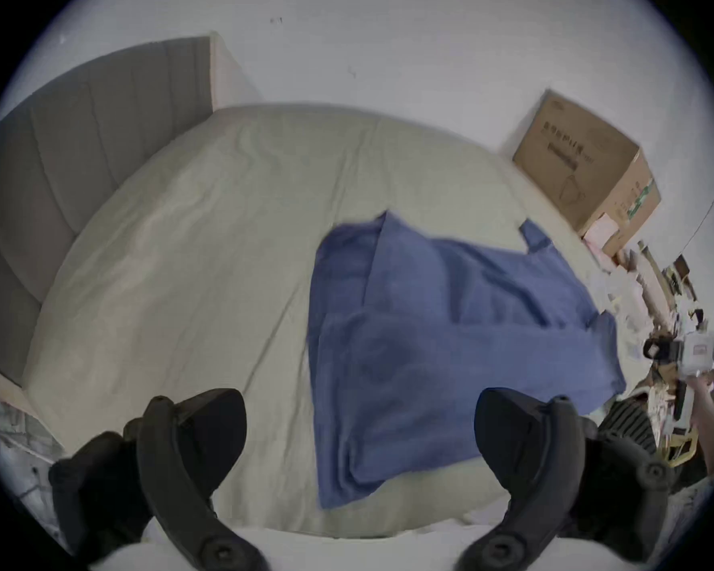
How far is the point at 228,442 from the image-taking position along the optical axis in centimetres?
6.6

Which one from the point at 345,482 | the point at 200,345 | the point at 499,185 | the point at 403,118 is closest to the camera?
the point at 345,482

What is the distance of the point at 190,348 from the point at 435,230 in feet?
1.225

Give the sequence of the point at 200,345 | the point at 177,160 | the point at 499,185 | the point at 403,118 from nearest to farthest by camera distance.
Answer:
the point at 200,345, the point at 177,160, the point at 499,185, the point at 403,118

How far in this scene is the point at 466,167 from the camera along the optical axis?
59.2 centimetres

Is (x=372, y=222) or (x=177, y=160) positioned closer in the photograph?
(x=372, y=222)

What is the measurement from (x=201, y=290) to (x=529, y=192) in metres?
1.022

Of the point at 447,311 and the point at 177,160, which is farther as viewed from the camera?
the point at 177,160

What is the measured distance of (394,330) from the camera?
22.6 cm

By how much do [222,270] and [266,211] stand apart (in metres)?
0.117

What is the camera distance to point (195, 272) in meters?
0.231

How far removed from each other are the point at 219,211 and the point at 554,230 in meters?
0.867

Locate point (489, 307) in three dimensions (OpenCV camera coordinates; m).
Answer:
(0.181, 0.030, 0.278)

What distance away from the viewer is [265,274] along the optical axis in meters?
0.247

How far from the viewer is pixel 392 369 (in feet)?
0.675

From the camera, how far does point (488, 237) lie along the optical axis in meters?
0.383

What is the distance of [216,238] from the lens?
26.5 centimetres

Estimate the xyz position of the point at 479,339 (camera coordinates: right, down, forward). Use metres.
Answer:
(0.149, 0.065, 0.246)

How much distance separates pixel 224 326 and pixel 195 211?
212mm

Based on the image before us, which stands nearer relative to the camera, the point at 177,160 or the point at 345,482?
the point at 345,482

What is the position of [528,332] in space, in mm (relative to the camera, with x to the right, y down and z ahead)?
(244, 67, 262)

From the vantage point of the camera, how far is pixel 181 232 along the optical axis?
0.854 feet

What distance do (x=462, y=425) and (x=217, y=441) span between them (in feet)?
0.693
